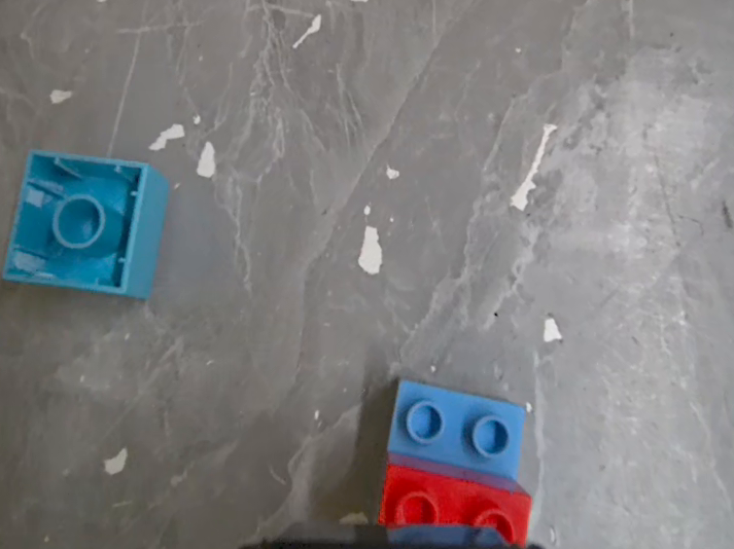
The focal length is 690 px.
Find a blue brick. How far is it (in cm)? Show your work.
Location: (92, 204)
Edges: (78, 288), (95, 159)
Size in the image = √((95 - 78)² + (288 - 159)²) = 130 px
Physical size ≈ 3.1 cm
Depth = focal length × physical size / size in the image = 690 × 3.1 / 130 = 16.5 cm
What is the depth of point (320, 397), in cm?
18.6
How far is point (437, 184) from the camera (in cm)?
19.8
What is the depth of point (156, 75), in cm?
20.5
